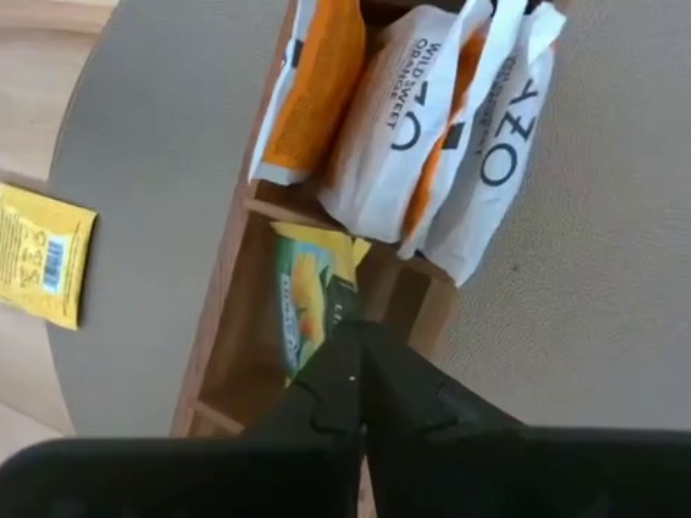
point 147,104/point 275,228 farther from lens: Point 147,104.
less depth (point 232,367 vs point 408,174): Point 408,174.
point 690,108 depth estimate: 6 inches.
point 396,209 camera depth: 5 inches.
